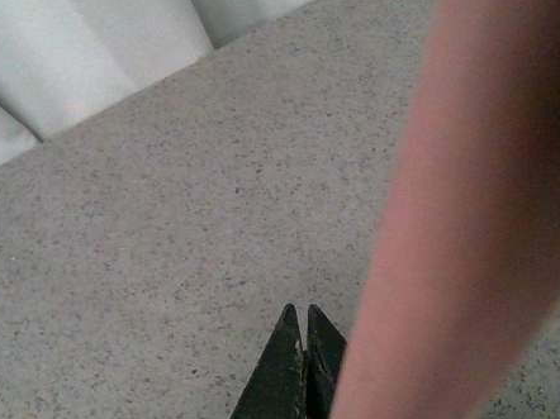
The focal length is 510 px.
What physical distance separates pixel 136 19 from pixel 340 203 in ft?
0.656

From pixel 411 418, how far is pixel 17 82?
0.399m

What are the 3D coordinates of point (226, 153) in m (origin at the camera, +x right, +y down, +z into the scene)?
(-0.038, -0.039, 0.352)

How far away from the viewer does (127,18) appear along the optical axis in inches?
13.91

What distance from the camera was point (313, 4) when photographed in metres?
0.397

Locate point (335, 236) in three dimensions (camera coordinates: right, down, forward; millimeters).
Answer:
(32, 16, 303)

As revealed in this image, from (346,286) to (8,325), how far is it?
0.762ft

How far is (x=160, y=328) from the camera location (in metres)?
0.305

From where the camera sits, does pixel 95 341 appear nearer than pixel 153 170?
Yes

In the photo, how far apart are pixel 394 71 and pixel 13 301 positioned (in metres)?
0.310

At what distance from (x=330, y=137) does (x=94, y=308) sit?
0.192m

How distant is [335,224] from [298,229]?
0.023m

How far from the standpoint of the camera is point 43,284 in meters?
0.343

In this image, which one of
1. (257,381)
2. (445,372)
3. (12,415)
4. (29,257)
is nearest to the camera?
(257,381)

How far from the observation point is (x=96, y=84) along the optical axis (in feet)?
1.297

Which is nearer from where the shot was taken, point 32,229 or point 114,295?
point 114,295

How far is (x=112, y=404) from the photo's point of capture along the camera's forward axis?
0.290 m

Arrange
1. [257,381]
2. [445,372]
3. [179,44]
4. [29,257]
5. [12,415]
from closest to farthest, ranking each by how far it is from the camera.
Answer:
1. [257,381]
2. [445,372]
3. [12,415]
4. [29,257]
5. [179,44]

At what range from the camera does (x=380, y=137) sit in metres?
0.326

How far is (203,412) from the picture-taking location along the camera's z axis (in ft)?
0.902

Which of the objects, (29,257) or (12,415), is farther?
(29,257)

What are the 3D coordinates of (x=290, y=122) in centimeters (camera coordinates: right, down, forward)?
(0.7, -6.1, 35.0)

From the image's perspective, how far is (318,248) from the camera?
302 mm
